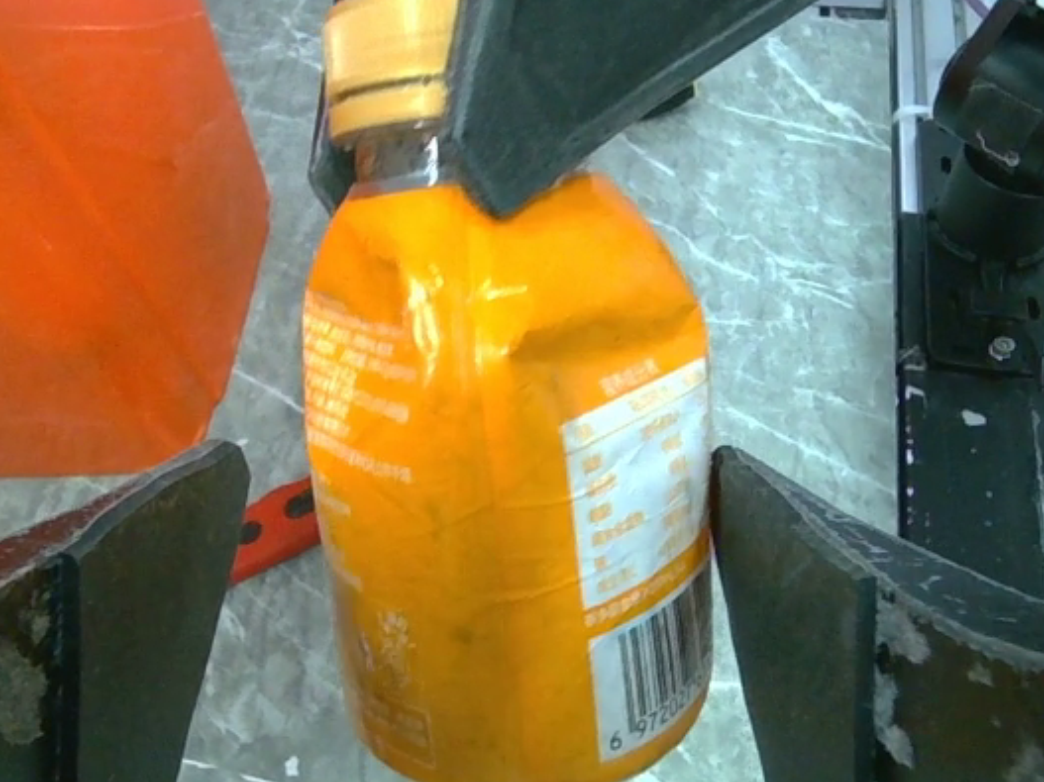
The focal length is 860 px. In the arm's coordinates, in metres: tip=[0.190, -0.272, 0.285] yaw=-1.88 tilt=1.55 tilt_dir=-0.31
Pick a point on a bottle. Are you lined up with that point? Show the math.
Bottle: pixel (508, 343)
Going straight down, the gripper lands at: (473, 460)
Offset right in the picture: about 0.011 m
Offset up in the picture: about -0.009 m, after correcting for the viewing angle (in raw pixels, the point is above the landing spot)
Picture right, in the arm's axes = (cos(yaw), sin(yaw)) = (cos(-1.88), sin(-1.88)) = (-0.304, -0.953)
Picture up, in the arm's axes = (-sin(yaw), cos(yaw)) = (0.953, -0.304)
Move = offset right * picture right + offset up * picture up = 0.011 * (-0.304, -0.953) + (-0.009) * (0.953, -0.304) = (-0.012, -0.008) m
Goal = tip + move = (0.190, -0.272) + (-0.012, -0.008) = (0.178, -0.280) m
Distance to move = sqrt((-0.012)^2 + (-0.008)^2) = 0.014 m
Lined up (within 0.02 m)? 0.014 < 0.02, so yes
